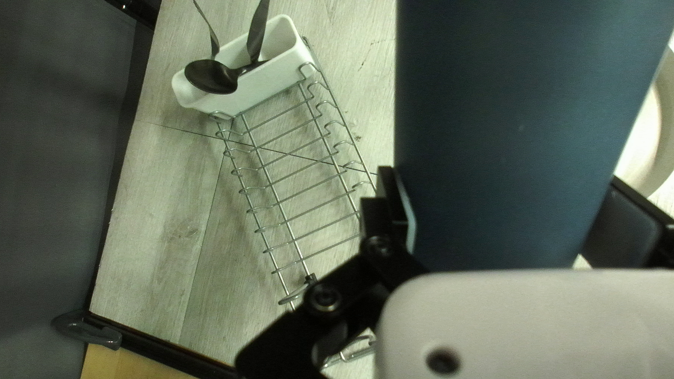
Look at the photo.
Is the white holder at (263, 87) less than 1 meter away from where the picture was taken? Yes
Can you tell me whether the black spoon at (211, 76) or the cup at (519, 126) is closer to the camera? The cup
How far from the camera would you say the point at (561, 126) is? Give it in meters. Approximately 0.092 meters
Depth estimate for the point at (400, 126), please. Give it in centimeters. Approximately 12.3 centimeters
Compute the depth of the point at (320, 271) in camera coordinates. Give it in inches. Approximately 19.4 inches
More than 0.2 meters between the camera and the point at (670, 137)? Yes
